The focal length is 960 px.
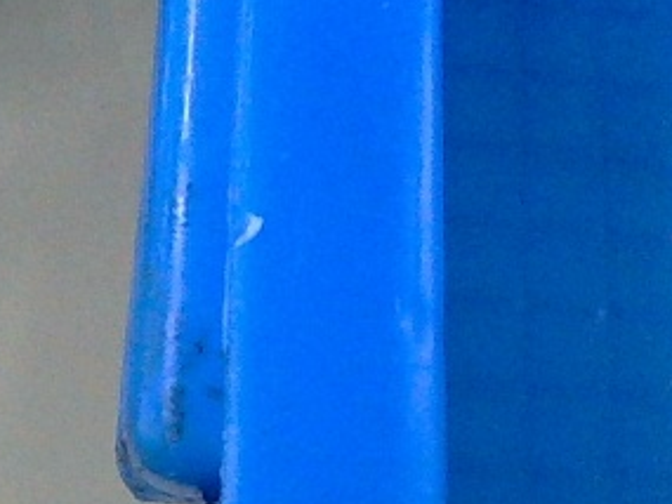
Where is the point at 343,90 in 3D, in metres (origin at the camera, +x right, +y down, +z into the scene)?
(0.000, -0.012, 0.071)

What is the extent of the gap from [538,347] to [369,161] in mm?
179

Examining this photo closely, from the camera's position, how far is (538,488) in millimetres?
236

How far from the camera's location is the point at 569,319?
0.237m

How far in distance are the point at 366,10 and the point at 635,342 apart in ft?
0.583

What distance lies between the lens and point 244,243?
0.068 meters

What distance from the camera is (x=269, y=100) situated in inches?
2.76

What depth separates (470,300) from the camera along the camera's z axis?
10.36 inches

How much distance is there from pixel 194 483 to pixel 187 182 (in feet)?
0.075

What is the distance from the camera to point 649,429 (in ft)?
0.757

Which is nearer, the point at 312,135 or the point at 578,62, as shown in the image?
the point at 312,135

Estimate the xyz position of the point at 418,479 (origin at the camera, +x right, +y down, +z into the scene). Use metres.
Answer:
(0.005, 0.015, 0.064)

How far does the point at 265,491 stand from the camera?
0.063 m

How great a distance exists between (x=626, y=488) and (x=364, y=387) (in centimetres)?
18.1

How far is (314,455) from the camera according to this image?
64 millimetres

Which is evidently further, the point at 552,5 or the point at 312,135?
the point at 552,5

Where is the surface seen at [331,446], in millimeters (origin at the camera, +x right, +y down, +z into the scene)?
(0, 13, 64)

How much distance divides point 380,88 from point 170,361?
0.025 meters

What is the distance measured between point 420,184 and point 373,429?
0.70 inches

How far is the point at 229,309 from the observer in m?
0.067
